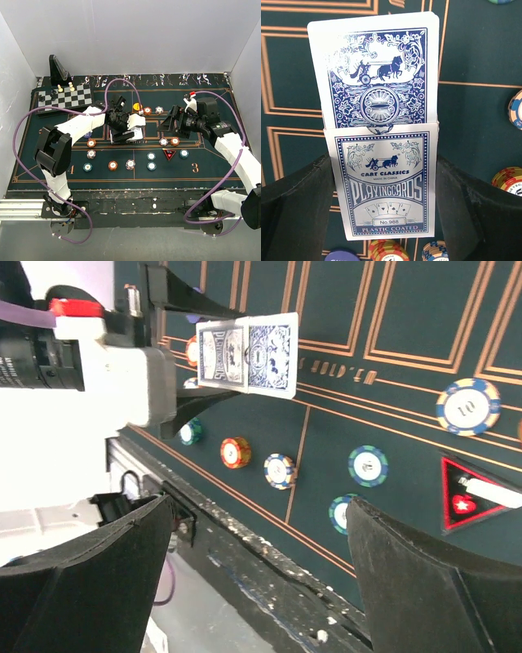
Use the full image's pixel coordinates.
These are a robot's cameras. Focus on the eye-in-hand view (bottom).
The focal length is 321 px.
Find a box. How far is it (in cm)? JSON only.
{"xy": [247, 355], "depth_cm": 28.6}
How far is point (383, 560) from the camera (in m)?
0.102
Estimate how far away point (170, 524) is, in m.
0.145
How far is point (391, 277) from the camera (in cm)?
26.4
